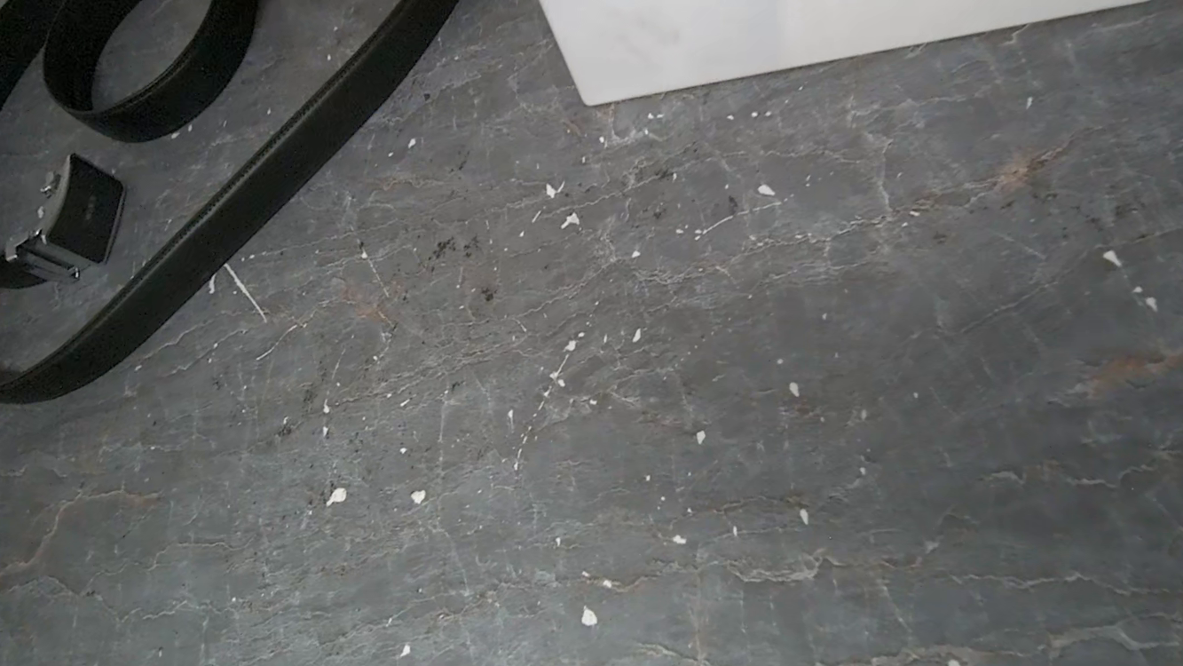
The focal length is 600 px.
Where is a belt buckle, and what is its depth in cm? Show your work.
Location: (68, 245)
Edge pixels: (41, 278), (109, 174)
Apparent size = sqrt((109 - 41)^2 + (278 - 174)^2) = 124 px
True size ≈ 8.4 cm
Distance = focal length * true size / apparent size = 600 * 8.4 / 124 = 40.6 cm
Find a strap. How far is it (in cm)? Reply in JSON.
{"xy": [269, 178], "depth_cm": 38.9}
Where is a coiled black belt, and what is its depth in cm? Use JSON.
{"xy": [62, 16], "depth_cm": 47.7}
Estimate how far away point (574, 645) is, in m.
0.28
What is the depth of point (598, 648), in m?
0.28
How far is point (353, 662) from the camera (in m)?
0.31
